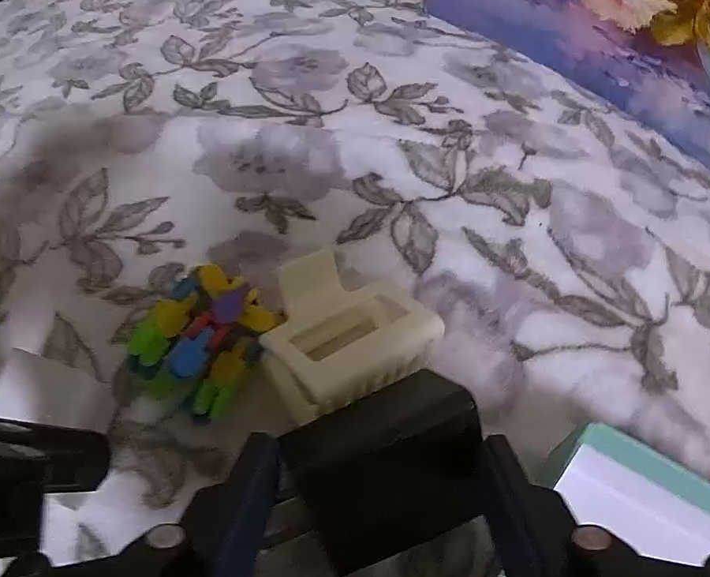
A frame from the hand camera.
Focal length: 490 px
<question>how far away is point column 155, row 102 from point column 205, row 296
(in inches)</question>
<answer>about 7.3 inches</answer>
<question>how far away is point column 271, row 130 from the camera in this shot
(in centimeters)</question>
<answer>about 23.1 centimeters</answer>
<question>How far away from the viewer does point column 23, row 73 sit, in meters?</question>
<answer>about 0.295 meters</answer>
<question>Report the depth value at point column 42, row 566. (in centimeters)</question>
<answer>about 6.2 centimeters</answer>
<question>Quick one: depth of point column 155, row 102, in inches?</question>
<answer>about 10.5 inches</answer>
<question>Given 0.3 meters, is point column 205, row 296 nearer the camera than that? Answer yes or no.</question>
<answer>yes</answer>
